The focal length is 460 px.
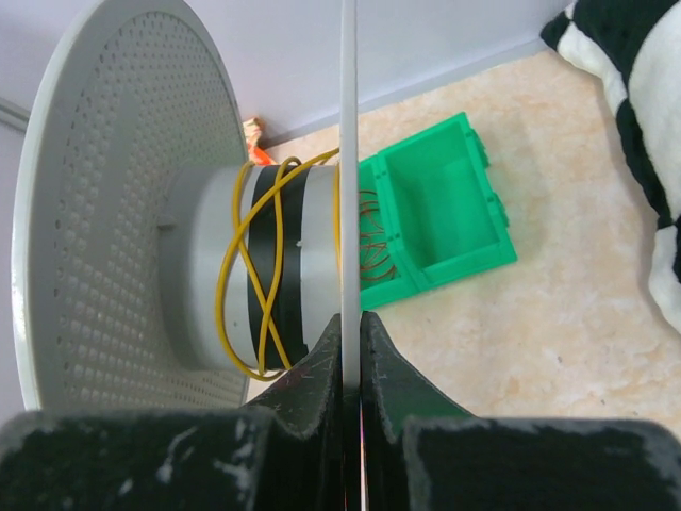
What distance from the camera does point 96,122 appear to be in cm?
12.4

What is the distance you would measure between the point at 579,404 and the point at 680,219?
0.202 metres

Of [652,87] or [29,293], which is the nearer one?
[29,293]

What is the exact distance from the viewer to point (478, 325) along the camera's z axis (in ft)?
1.740

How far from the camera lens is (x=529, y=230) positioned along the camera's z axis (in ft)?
1.739

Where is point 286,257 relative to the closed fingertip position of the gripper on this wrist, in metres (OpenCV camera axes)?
(-0.024, -0.021, 0.009)

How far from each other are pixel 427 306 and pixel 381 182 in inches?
6.47

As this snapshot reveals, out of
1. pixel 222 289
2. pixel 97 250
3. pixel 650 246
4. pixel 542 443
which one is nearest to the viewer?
pixel 542 443

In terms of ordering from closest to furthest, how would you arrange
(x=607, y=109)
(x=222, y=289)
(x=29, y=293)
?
(x=29, y=293), (x=222, y=289), (x=607, y=109)

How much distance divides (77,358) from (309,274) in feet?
0.230

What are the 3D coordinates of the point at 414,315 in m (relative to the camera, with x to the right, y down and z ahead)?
(0.094, 0.076, 0.579)

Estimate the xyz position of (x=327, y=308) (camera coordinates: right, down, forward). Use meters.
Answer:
(-0.004, 0.018, 0.154)

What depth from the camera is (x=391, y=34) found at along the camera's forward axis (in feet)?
2.055

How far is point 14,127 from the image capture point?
811 mm

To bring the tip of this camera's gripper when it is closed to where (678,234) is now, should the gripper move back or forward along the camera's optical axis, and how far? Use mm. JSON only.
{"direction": "forward", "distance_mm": 232}

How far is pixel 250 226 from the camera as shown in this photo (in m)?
0.161

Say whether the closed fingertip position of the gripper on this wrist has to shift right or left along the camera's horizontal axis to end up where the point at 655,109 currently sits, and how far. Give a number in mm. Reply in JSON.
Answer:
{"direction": "right", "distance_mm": 266}

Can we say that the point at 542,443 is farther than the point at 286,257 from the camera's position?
No

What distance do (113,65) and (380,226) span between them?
50.9cm

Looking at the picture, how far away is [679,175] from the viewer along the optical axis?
35.8 centimetres

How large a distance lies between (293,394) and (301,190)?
0.097 m

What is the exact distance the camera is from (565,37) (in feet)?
1.759

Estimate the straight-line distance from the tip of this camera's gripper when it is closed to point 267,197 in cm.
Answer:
5.5

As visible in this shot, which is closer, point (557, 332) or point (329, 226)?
point (329, 226)

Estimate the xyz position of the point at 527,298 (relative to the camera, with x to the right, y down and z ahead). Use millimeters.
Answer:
(212, 49, 508)

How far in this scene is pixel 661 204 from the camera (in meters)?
0.418

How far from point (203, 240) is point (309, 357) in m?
0.073
